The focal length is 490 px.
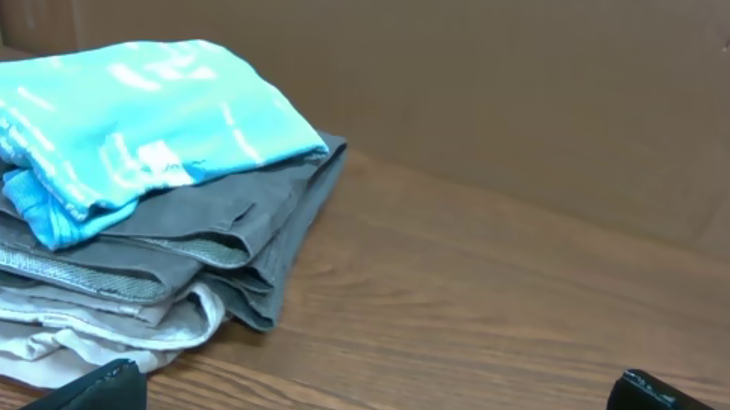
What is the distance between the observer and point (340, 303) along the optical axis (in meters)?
0.369

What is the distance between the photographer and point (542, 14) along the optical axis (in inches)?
19.96

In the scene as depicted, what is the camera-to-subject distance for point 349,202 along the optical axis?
505mm

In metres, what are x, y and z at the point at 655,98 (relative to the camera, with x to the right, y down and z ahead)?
(0.322, -0.118, 0.530)

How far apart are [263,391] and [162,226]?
0.111 metres

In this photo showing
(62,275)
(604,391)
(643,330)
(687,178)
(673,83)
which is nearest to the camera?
(62,275)

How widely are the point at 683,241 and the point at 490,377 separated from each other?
0.431 metres

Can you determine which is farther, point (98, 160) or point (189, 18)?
point (189, 18)

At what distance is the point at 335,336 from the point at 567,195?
397 mm

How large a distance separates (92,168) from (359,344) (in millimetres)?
197

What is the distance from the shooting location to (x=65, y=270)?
26.3 cm

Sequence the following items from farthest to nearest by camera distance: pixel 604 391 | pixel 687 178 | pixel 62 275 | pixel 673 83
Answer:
pixel 687 178
pixel 673 83
pixel 604 391
pixel 62 275

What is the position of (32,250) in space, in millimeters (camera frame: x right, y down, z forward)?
(-176, 25, 264)

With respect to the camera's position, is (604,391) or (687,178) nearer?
(604,391)

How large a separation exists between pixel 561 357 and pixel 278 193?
0.824 feet

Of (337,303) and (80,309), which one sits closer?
(80,309)

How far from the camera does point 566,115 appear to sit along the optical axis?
1.823 ft

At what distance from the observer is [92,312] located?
0.878 ft

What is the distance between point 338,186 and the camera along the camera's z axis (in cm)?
52.9

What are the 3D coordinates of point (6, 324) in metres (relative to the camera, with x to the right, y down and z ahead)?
(-0.190, 0.064, 0.263)

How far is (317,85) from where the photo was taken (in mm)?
586

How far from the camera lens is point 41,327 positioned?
0.264 meters

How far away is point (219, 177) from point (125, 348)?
0.388 ft
